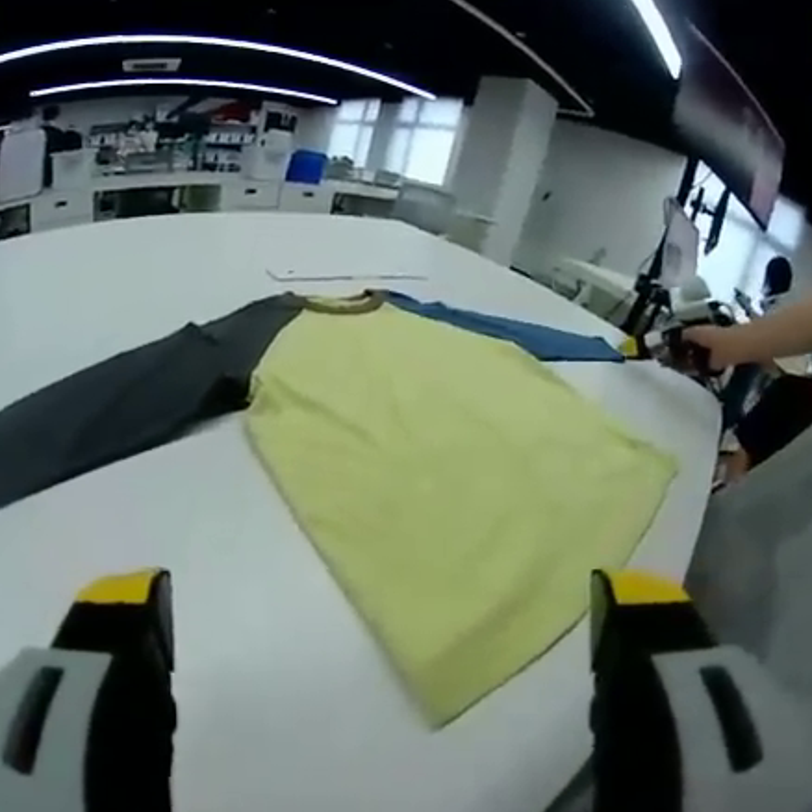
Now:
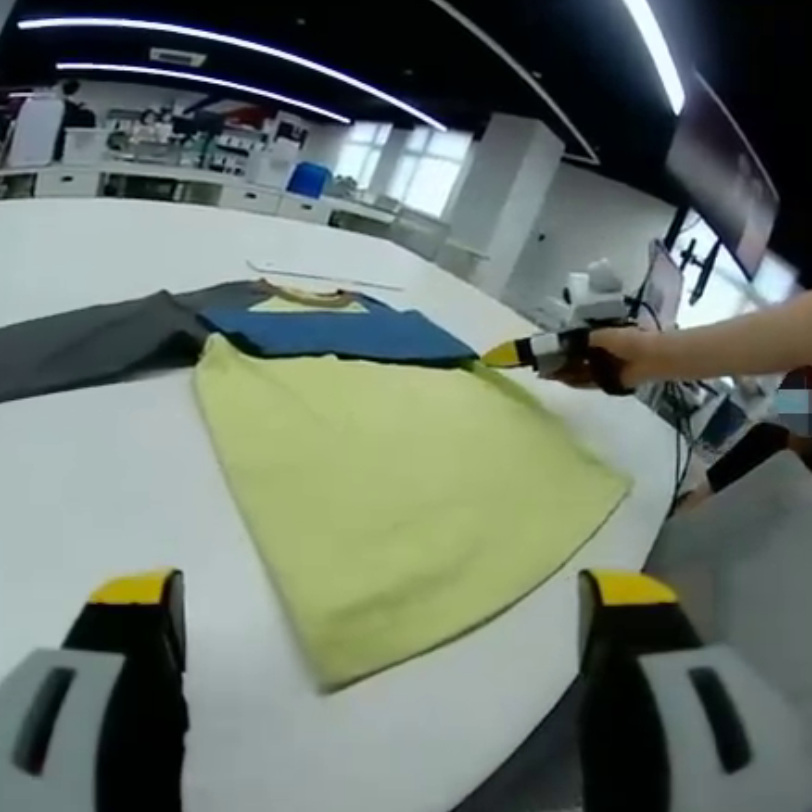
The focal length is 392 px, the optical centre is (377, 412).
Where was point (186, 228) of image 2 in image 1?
[195, 242]
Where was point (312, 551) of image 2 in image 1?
[403, 596]
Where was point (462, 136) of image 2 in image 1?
[452, 102]
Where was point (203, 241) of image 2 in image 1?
[216, 256]
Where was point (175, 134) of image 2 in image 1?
[162, 139]
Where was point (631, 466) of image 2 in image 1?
[672, 443]
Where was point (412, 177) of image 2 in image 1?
[408, 148]
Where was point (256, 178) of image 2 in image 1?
[253, 173]
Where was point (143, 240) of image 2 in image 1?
[155, 263]
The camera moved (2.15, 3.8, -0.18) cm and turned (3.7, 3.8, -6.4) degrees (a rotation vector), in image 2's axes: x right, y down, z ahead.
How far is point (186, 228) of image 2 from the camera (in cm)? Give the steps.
Match in image 1: (195, 242)
Lens distortion: too large to triangulate
Depth by eye ≈ 63.0 cm
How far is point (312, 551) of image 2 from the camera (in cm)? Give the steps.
Match in image 1: (403, 596)
Lens distortion: too large to triangulate
Depth by eye ≈ 17.7 cm
